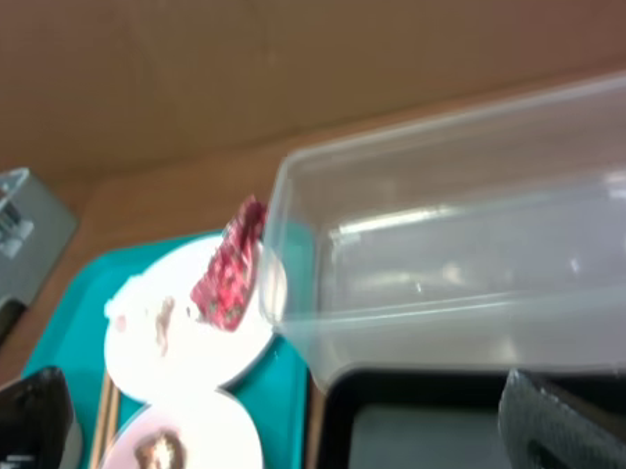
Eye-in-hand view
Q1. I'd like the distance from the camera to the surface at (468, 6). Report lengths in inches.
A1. Around 19.7in.

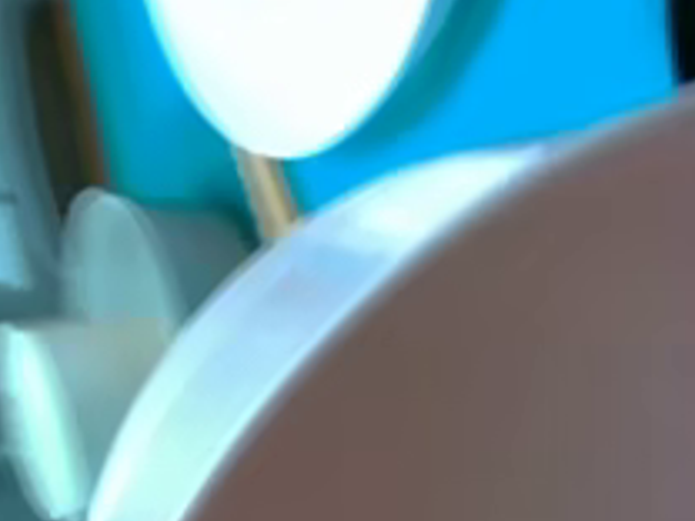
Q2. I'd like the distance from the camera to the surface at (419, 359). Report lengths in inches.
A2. Around 5.1in.

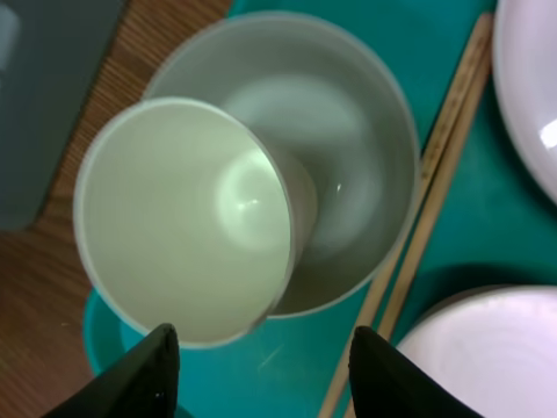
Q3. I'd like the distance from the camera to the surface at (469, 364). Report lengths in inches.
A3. Around 6.9in.

